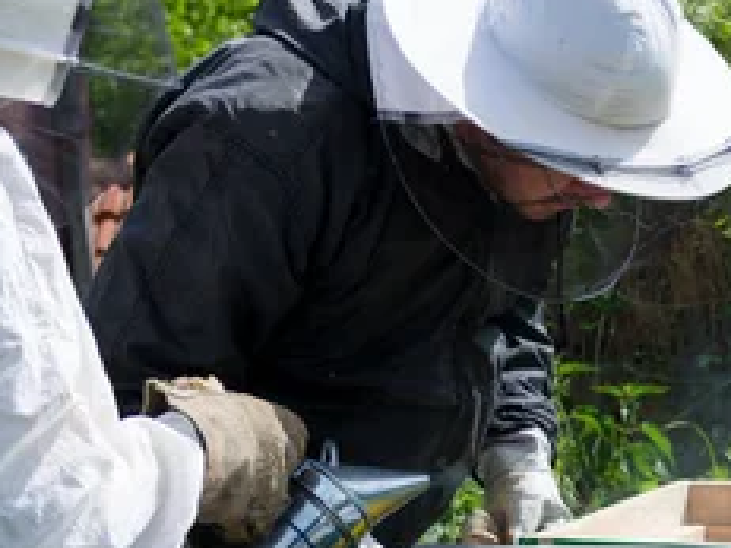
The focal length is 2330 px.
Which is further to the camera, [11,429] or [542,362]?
[542,362]

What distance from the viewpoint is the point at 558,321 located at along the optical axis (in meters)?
5.48

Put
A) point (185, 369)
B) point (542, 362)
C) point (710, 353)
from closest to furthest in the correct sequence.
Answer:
point (185, 369) < point (542, 362) < point (710, 353)

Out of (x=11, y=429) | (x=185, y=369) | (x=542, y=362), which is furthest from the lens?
(x=542, y=362)

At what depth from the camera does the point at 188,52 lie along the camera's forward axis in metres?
15.0

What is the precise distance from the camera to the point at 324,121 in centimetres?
267

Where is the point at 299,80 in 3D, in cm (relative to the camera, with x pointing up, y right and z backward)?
(22, -8, -270)

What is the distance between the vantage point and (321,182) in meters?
2.66

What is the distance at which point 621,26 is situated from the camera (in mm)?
2499

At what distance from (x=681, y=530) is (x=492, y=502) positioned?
32 cm

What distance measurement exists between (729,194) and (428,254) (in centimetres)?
272

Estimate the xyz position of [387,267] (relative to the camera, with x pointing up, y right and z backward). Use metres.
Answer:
(0.01, 0.03, -2.75)

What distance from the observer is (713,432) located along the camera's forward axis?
5099 mm

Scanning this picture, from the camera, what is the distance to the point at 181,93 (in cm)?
271

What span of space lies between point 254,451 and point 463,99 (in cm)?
47

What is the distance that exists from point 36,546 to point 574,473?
3171 millimetres

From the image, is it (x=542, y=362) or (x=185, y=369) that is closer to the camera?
(x=185, y=369)

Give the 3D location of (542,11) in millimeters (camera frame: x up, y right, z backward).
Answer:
(284, 192, -2524)

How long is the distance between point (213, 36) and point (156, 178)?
42.8 feet

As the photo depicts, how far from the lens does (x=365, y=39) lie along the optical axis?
274 cm

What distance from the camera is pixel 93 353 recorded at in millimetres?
1985

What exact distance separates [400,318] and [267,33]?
0.38 m
